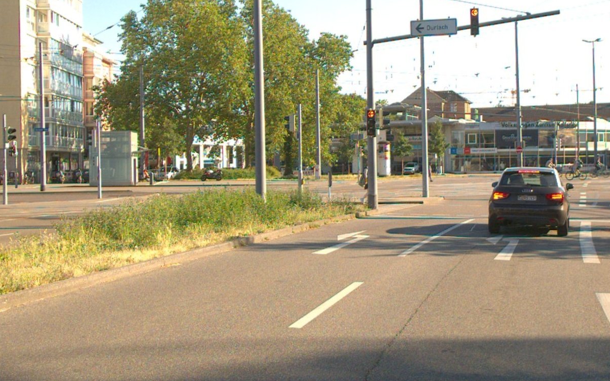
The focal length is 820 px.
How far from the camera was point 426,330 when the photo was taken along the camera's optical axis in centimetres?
750

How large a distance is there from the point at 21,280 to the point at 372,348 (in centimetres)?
447

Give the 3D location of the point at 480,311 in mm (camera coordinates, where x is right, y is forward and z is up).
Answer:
(1819, 8514, -1188)

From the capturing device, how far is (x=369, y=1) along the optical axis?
27.0 meters

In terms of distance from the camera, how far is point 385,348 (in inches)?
269

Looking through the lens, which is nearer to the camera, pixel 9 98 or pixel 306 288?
pixel 306 288

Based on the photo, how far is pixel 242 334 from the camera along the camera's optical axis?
7.32m

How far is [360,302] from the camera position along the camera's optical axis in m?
9.02

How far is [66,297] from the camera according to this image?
30.3 feet

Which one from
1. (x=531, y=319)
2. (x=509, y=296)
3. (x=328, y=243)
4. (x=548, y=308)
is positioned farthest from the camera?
(x=328, y=243)

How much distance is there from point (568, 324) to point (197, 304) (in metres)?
3.76

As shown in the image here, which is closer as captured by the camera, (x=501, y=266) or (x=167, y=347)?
(x=167, y=347)

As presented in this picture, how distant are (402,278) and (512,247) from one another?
4.67 meters

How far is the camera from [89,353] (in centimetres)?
657

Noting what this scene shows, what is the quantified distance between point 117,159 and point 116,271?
5747 cm

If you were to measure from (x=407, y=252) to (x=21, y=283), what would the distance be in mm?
6691

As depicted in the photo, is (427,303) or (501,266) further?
(501,266)

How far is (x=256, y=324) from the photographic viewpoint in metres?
7.76

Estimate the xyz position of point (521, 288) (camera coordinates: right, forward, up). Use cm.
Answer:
(264, 1004, -114)

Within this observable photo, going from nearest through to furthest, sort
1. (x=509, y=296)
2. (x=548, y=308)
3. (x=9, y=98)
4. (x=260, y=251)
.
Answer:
(x=548, y=308) → (x=509, y=296) → (x=260, y=251) → (x=9, y=98)

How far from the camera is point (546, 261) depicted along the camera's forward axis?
501 inches

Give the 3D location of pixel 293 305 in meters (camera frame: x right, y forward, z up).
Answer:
(-0.13, 8.71, -1.16)

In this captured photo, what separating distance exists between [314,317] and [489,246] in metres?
7.49
